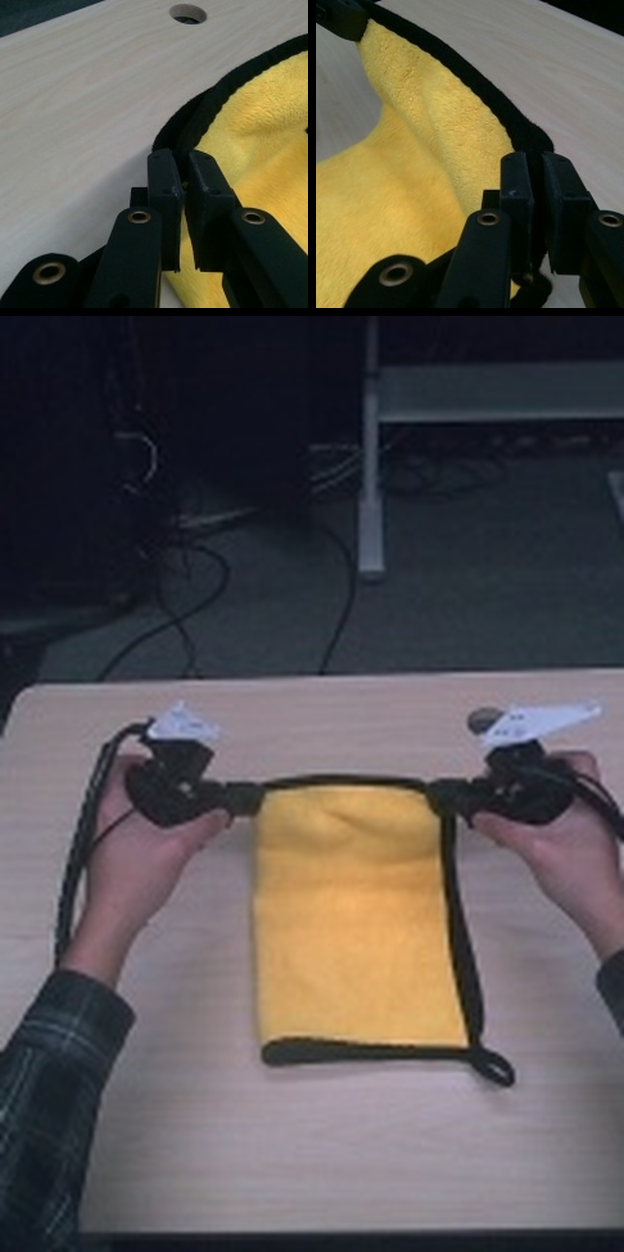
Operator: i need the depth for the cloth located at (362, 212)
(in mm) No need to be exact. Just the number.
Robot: 209
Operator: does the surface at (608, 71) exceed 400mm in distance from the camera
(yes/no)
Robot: No
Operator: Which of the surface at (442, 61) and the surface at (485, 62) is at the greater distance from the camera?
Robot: surface at (485, 62)
